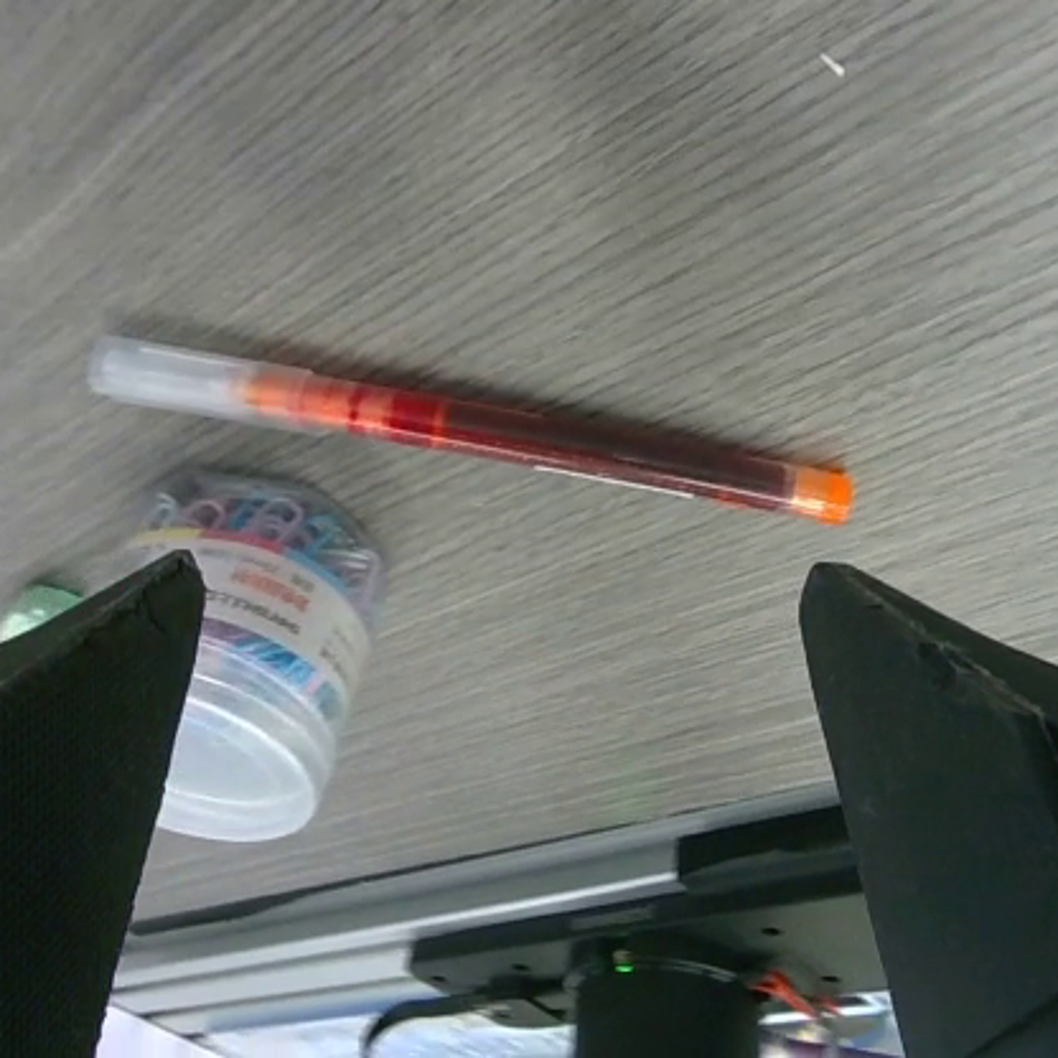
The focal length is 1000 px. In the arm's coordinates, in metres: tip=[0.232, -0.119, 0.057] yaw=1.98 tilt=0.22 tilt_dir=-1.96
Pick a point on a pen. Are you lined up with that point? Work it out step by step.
Pen: pixel (138, 372)
Where the gripper would land: (551, 388)
Gap right in the picture ≈ -0.076 m
Gap up in the picture ≈ 0.001 m
Picture right, in the arm's axes = (cos(yaw), sin(yaw)) = (cos(1.98), sin(1.98)) = (-0.398, 0.917)
Picture up, in the arm's axes = (-sin(yaw), cos(yaw)) = (-0.917, -0.398)
Move = gap right × picture right + gap up × picture up = -0.076 × (-0.398, 0.917) + 0.001 × (-0.917, -0.398) = (0.029, -0.070) m
Goal = tip + move = (0.232, -0.119) + (0.029, -0.070) = (0.261, -0.189) m
Distance to move = √(0.029² + (-0.070)²) = 0.076 m
Lined up (within 0.02 m)? 0.076 ≥ 0.02, so no
